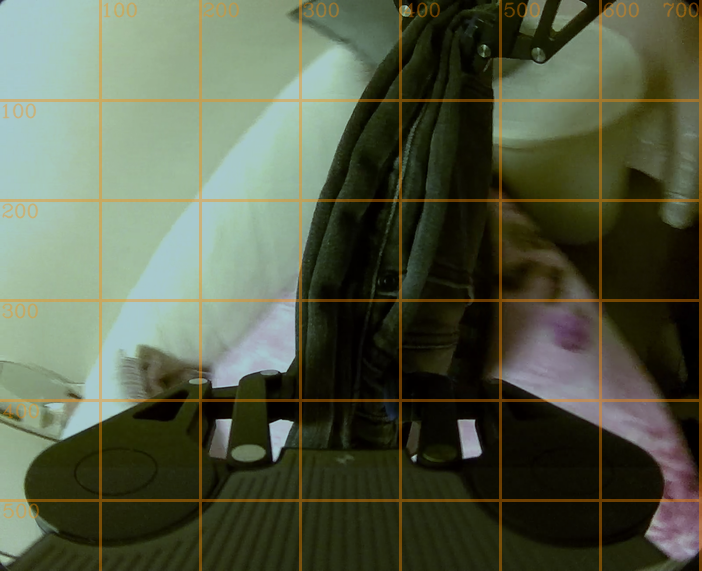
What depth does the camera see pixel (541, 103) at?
0.441 metres
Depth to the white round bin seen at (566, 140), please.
0.418 metres
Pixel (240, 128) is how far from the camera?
0.614 metres
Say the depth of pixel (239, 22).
0.463 metres
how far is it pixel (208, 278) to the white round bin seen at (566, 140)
0.772 metres
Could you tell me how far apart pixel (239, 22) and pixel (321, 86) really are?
0.232 metres
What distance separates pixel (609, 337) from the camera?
0.310 metres
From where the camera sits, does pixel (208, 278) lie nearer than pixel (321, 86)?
no
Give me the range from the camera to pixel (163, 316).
0.727 metres
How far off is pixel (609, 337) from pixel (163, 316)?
0.895 metres
